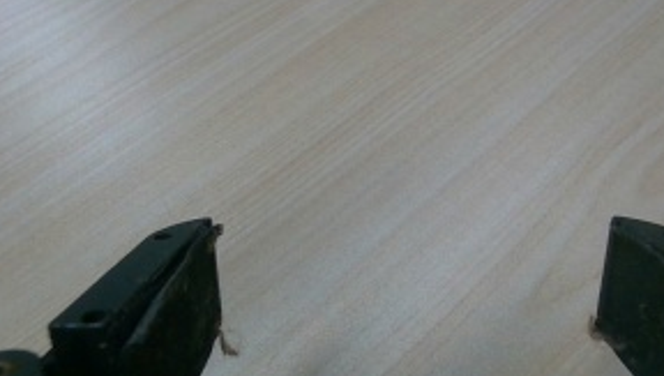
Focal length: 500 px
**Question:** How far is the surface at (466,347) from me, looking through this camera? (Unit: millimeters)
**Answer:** Approx. 124 millimeters.

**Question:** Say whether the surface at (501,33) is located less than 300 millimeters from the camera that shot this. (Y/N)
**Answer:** Y.

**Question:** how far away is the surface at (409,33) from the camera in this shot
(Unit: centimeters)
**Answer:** Approx. 19.3 centimeters.

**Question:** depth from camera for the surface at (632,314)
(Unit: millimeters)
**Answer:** Approx. 84 millimeters.

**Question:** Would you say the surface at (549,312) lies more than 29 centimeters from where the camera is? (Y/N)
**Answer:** N.

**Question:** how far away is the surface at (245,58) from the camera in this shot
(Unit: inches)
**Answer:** Approx. 7.8 inches.

